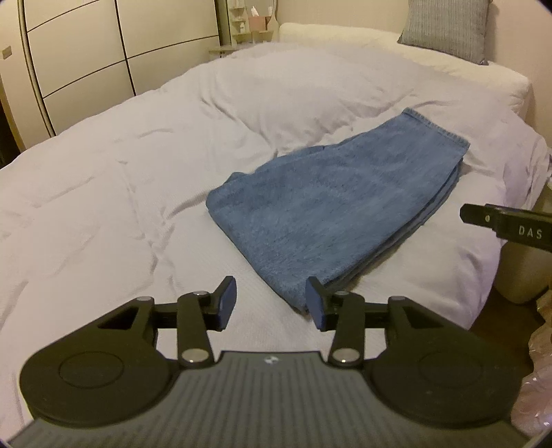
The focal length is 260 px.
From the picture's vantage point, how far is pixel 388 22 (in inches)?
39.45

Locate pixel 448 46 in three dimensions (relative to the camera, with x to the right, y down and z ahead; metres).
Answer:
(0.788, -0.806, 0.733)

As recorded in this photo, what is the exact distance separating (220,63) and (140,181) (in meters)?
0.92

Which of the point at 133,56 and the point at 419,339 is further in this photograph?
the point at 133,56

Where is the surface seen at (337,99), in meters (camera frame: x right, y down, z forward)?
(0.169, -0.331, 0.602)

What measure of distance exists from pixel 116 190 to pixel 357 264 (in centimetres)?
47.8

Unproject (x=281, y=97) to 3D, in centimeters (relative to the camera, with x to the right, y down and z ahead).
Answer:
(2.2, -33.3, 60.9)

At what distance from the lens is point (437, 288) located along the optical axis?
0.25 meters

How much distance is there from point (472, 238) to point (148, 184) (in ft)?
1.90

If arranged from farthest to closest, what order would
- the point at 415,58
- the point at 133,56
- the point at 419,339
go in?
the point at 133,56 → the point at 415,58 → the point at 419,339

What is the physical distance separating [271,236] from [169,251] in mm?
143

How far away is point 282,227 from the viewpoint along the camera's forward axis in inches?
12.22

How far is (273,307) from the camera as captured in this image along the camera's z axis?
250 millimetres

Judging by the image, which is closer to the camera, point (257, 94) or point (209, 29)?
point (257, 94)

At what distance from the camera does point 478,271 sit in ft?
0.87

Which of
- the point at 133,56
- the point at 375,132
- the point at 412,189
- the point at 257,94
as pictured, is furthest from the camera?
the point at 133,56

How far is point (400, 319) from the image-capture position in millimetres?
77

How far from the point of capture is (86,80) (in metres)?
1.57

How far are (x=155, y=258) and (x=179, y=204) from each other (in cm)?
11.8

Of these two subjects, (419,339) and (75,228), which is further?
(75,228)

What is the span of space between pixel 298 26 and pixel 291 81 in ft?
4.14

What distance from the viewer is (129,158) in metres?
0.56

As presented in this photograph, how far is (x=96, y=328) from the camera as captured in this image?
64 mm
